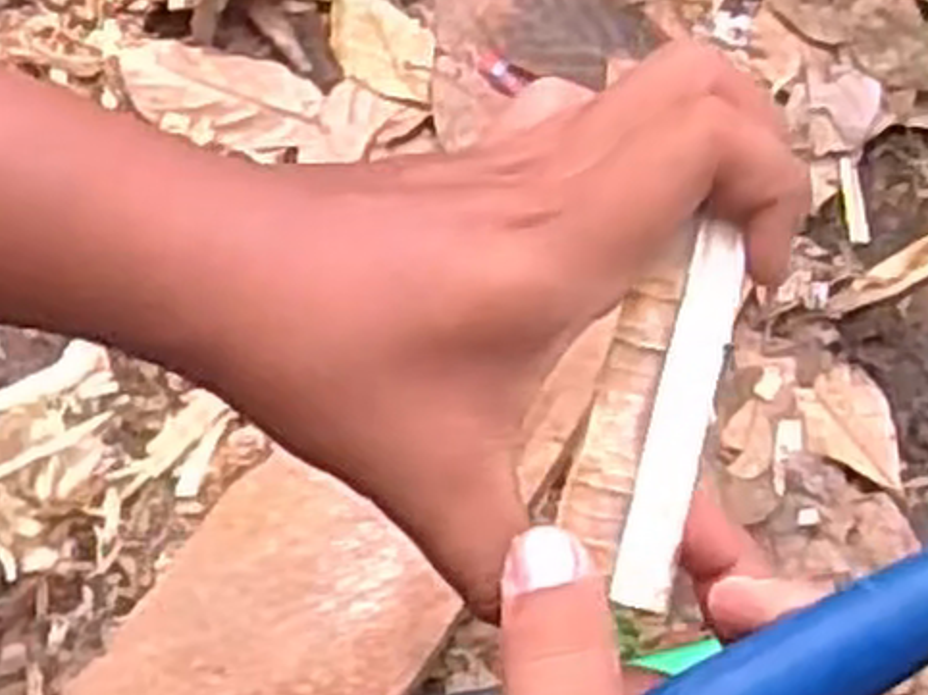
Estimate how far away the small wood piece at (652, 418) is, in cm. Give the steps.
Edges: (712, 223), (615, 606)
Actual size ~ 8.9 cm
Apparent size = sqrt((712 - 615)**2 + (606 - 223)**2) = 395 px
Focal length ~ 1470 px
Distance = focal length * actual size / apparent size = 1470 * 8.9 / 395 = 33.1 cm
